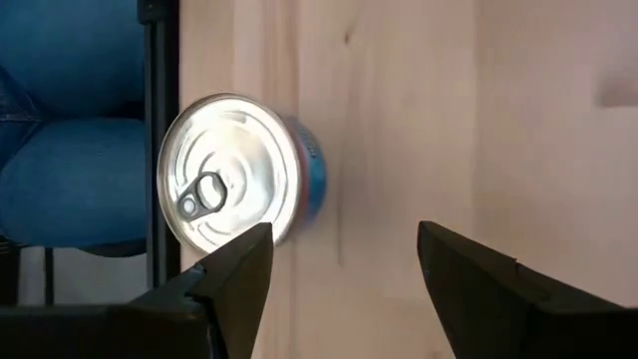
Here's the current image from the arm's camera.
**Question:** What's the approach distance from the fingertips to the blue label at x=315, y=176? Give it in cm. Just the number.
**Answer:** 6.0

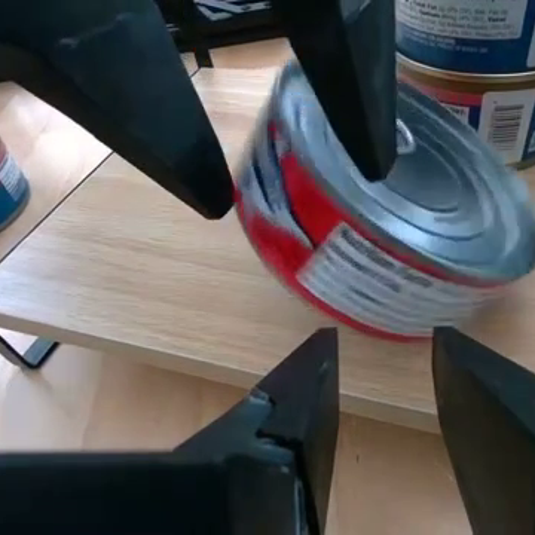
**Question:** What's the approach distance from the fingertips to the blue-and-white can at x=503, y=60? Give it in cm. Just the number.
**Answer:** 8.3

